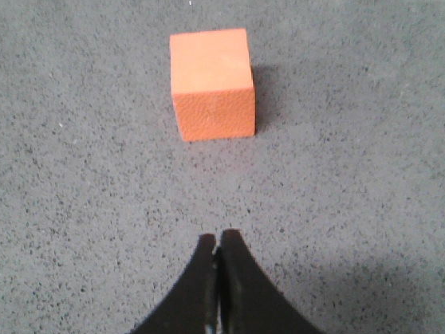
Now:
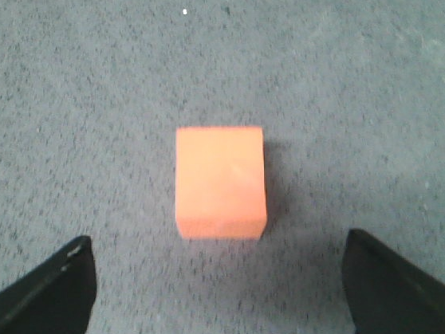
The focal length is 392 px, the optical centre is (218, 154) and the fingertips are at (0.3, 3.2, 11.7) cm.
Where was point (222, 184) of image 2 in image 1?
[212, 67]
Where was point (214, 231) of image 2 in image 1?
[210, 123]
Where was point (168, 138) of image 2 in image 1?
[166, 71]
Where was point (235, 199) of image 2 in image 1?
[224, 75]
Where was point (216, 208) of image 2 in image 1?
[208, 84]
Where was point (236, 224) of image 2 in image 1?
[227, 98]
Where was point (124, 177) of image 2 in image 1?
[127, 102]
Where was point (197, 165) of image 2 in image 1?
[189, 56]
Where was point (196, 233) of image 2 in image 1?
[194, 128]
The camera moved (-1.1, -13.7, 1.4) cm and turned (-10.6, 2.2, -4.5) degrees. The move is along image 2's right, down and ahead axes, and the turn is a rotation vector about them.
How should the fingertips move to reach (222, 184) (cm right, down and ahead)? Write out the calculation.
In image 1: (212, 67)
Lens distortion: small
Without the rotation = (212, 67) rotated by (10.6, -2.2, 4.5) degrees = (206, -14)
Parallax in y = -14 - 184 = -198 px
Pixels from centre = -14 - 154 = -168 px
Depth = (focal length × move down - pixels from centre × move ahead) / parallax = (392 × (-13.7) - (-168) × 1.4) / (-198) = (-5370.4 - (-235.2)) / (-198) = -5135.2 / (-198) = 25.9 cm
Right of the camera = (x - centre x) × depth / focal length = (222 - 218) × 25.9 / 392 = 0.3 cm
Down from the camera = (y - centre y) × depth / focal length = (184 - 154) × 25.9 / 392 = 2.0 cm
Offset = (right, down, depth) - fingertips = (0.3, 2.0, 25.9) - (0.3, 3.2, 11.7) = (0.0, -1.2, 14.2) cm
Would the fingertips close on that exact spot? no
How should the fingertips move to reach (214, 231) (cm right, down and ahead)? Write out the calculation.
In image 1: (210, 123)
Lens distortion: small
Without the rotation = (210, 123) rotated by (10.6, -2.2, 4.5) degrees = (200, 47)
Parallax in y = 47 - 231 = -184 px
Pixels from centre = 47 - 154 = -107 px
Depth = (focal length × move down - pixels from centre × move ahead) / parallax = (392 × (-13.7) - (-107) × 1.4) / (-184) = (-5370.4 - (-149.8)) / (-184) = -5220.6 / (-184) = 28.4 cm
Right of the camera = (x - centre x) × depth / focal length = (214 - 218) × 28.4 / 392 = -0.3 cm
Down from the camera = (y - centre y) × depth / focal length = (231 - 154) × 28.4 / 392 = 5.6 cm
Offset = (right, down, depth) - fingertips = (-0.3, 5.6, 28.4) - (0.3, 3.2, 11.7) = (-0.6, 2.4, 16.7) cm
Would the fingertips close on that exact spot? no
